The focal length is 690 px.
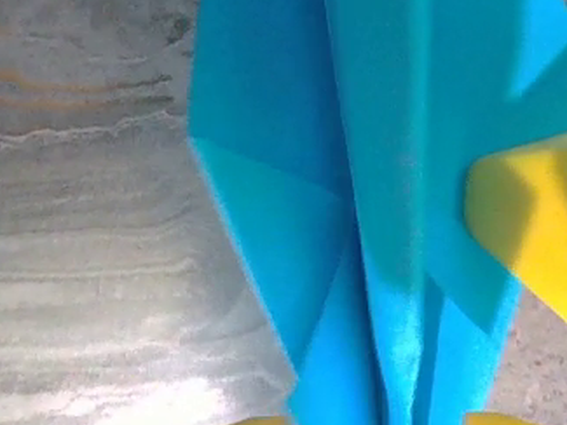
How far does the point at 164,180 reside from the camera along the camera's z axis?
0.124m

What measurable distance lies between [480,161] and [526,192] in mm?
12

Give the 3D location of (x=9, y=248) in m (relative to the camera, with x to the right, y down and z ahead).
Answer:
(-0.043, 0.006, 0.114)

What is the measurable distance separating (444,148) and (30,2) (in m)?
0.072

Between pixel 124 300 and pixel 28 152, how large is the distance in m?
0.030

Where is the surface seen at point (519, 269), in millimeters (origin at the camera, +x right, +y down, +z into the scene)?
(42, 10, 119)

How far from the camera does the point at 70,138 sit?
11.6 cm

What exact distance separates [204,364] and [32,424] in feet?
0.100

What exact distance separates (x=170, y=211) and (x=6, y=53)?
37mm

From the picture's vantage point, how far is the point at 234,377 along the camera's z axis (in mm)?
135

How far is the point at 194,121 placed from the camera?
0.122 meters

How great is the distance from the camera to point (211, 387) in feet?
0.437

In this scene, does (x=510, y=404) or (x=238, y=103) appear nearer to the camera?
(x=238, y=103)

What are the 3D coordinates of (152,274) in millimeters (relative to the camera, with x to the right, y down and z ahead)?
(-23, 11, 125)

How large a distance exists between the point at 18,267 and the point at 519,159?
8.5 centimetres

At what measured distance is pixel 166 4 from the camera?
12.0 cm

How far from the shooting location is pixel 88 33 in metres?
0.115

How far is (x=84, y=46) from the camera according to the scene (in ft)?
0.376

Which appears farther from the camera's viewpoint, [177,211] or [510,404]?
[510,404]

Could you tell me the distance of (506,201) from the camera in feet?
0.388
